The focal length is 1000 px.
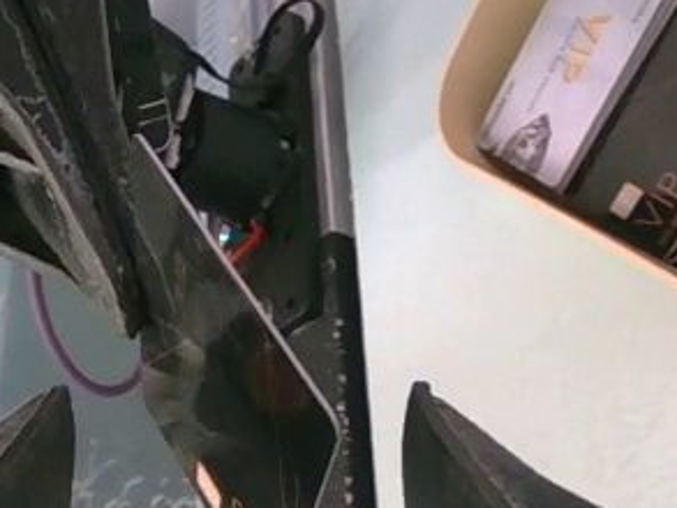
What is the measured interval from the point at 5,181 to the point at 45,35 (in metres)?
0.046

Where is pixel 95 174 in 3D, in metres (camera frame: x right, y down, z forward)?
(-0.044, -0.014, 0.176)

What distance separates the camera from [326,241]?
1.679ft

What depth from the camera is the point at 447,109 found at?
40.1 cm

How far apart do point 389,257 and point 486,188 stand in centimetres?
6.5

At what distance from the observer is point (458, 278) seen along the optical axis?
1.425 feet

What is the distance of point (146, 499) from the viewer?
1.934 feet

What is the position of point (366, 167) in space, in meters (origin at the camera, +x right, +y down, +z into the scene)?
(0.013, -0.043, 0.511)

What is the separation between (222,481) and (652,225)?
212 millimetres

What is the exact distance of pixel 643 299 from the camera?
0.357 m

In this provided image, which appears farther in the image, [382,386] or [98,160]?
[382,386]

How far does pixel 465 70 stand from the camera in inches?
15.86

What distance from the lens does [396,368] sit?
45.2cm

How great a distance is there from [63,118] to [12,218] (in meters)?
0.043

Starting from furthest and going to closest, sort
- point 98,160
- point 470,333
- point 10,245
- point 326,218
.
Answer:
point 326,218, point 470,333, point 10,245, point 98,160

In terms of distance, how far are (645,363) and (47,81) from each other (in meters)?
0.242

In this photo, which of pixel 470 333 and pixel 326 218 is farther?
pixel 326 218

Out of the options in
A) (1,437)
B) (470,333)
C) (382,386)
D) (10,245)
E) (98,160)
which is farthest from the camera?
(382,386)

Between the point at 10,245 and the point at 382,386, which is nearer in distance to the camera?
the point at 10,245

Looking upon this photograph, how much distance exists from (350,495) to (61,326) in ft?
1.309

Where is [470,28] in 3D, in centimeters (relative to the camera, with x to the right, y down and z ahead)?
(5.0, -8.8, 40.1)

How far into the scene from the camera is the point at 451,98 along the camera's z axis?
403mm

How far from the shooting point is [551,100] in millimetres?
380
